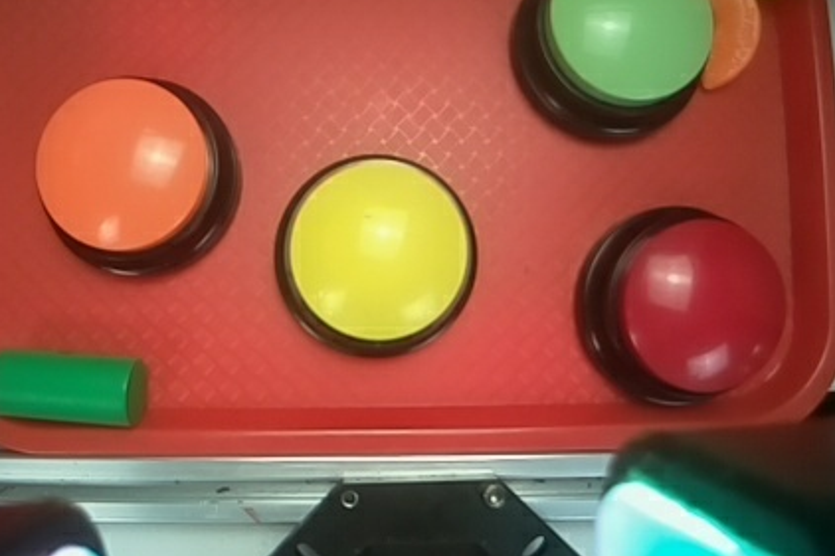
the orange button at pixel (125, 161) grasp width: 72mm
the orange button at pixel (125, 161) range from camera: 255mm
